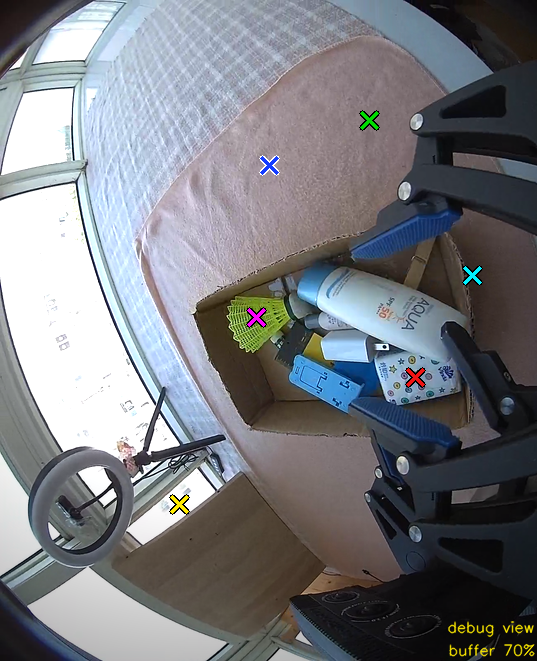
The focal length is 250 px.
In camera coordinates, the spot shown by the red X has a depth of 20.2cm.
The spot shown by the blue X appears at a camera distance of 23.3cm.
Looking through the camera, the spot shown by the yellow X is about 51.9cm away.
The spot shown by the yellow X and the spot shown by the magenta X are 60.3cm apart.
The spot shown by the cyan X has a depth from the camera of 17.6cm.
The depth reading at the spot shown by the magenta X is 25.5cm.
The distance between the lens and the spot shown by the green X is 16.6cm.
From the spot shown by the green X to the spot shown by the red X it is 24.0cm.
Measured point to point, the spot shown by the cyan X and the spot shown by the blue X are 23.0cm apart.
